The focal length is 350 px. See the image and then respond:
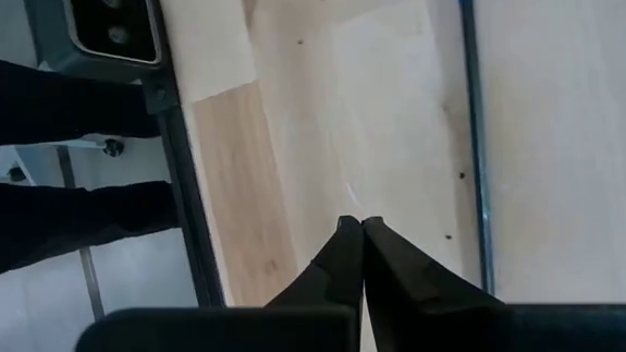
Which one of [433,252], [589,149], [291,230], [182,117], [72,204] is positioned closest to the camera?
[589,149]

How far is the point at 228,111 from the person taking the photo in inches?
7.51

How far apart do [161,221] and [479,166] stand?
2.979 feet

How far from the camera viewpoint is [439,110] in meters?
0.145

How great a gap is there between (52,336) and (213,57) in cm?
196.4

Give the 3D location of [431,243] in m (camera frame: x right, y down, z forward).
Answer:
(0.052, 0.030, 0.153)

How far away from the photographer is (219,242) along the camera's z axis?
203mm

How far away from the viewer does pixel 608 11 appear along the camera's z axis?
0.384ft

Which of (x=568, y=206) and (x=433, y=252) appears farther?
(x=433, y=252)

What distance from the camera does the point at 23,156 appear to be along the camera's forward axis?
141.5 cm

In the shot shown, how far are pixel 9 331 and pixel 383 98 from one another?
2.341 m

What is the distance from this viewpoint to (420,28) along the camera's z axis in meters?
0.144

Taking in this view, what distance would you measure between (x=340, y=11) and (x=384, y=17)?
21 millimetres

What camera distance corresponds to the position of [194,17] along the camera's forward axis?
0.194m

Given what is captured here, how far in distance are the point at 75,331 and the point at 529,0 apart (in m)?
1.925

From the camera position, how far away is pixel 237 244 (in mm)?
198

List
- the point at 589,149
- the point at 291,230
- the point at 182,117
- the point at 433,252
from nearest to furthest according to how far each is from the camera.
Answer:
1. the point at 589,149
2. the point at 433,252
3. the point at 291,230
4. the point at 182,117

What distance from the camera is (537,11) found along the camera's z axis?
12.6cm

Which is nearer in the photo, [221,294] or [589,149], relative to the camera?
[589,149]

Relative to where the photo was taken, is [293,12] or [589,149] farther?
[293,12]

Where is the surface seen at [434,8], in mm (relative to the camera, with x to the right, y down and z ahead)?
(50, -69, 141)

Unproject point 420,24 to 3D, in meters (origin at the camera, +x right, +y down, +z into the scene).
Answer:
(0.045, -0.063, 0.144)

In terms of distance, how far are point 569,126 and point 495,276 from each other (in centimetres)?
6.5
